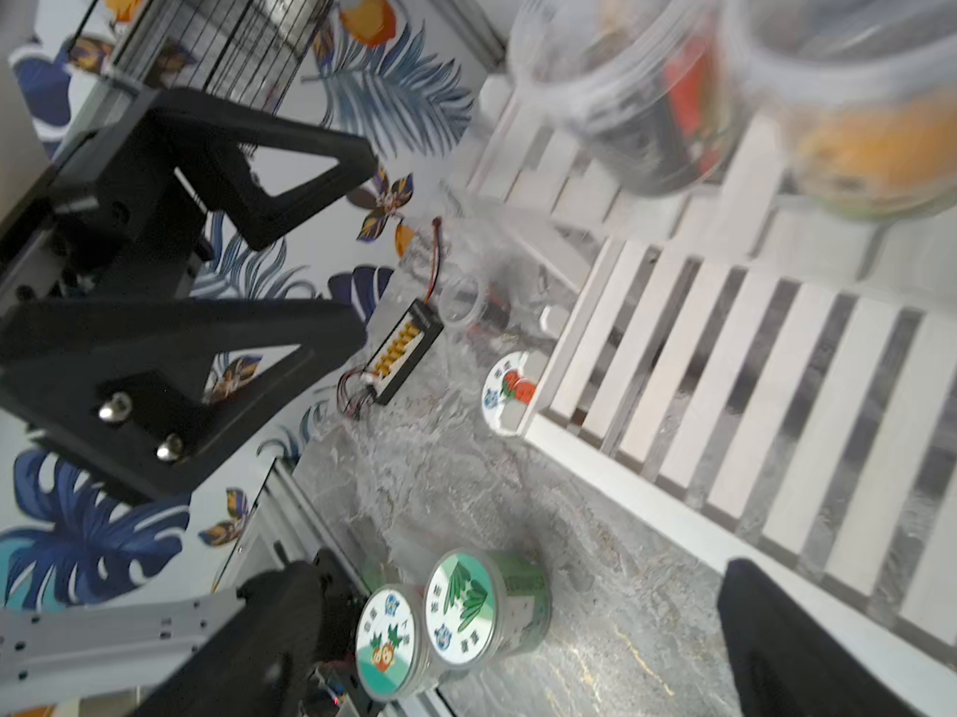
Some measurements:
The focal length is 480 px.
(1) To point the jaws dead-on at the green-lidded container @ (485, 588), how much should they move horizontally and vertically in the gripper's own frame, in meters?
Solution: Move 0.034 m to the left and 0.275 m down.
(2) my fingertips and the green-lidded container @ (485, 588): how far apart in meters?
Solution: Looks like 0.339 m.
